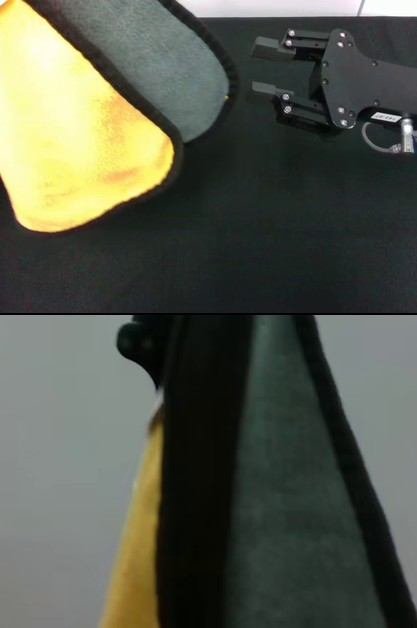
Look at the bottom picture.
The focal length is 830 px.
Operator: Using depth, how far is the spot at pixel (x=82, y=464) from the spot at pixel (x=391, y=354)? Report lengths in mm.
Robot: 303 millimetres.
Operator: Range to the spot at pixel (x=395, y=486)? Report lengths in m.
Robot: 0.749 metres.
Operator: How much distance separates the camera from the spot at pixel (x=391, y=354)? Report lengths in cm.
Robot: 77.0 centimetres.
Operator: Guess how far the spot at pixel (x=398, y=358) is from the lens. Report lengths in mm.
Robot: 770 millimetres.
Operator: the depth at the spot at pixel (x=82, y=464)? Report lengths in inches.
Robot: 29.3 inches.
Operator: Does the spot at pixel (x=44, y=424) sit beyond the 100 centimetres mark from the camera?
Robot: No.
